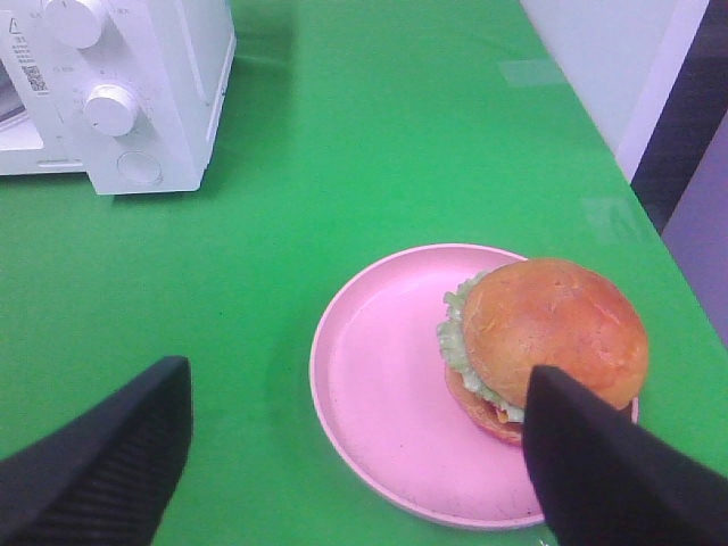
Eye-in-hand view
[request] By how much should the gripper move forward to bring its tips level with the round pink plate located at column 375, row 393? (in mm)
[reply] Roughly 230 mm.
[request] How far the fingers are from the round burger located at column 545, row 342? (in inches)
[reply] Roughly 8.4 in.
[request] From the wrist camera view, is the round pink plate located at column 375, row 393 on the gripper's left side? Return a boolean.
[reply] False
